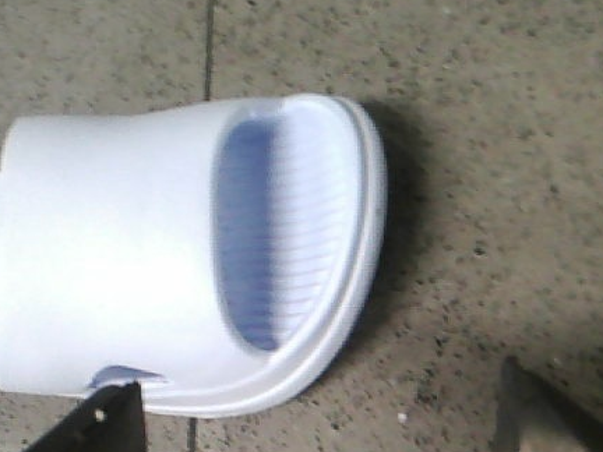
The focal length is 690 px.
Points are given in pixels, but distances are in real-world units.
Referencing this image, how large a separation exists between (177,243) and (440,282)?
0.08 metres

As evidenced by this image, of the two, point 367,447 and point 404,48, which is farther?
point 404,48

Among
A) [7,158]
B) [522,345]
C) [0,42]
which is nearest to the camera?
[522,345]

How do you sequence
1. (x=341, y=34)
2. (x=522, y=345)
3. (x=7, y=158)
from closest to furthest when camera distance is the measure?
(x=522, y=345), (x=7, y=158), (x=341, y=34)

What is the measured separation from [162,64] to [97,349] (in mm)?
130

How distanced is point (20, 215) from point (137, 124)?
0.05 metres

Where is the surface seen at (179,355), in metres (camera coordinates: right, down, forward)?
(-0.037, 0.039, 0.205)

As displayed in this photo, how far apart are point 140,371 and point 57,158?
0.07 meters

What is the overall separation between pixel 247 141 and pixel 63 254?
0.218 ft

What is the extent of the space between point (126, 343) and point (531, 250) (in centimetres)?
12.4

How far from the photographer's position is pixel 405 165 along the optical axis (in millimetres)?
226

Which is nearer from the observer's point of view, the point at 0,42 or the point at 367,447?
the point at 367,447

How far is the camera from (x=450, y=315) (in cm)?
20.6

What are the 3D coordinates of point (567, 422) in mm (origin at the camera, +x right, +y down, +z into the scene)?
(36, 26, 92)

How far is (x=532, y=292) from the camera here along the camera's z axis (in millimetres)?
197

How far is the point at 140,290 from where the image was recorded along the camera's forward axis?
205 mm

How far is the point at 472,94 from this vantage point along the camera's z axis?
0.22 meters

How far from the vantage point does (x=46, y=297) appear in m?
0.21

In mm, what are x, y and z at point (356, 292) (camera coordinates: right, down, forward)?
(16, 19, 194)

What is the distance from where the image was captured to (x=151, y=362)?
0.21 metres

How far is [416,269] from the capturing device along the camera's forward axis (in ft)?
0.71

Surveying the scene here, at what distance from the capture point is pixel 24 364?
0.724 feet

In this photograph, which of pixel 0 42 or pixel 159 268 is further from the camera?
pixel 0 42
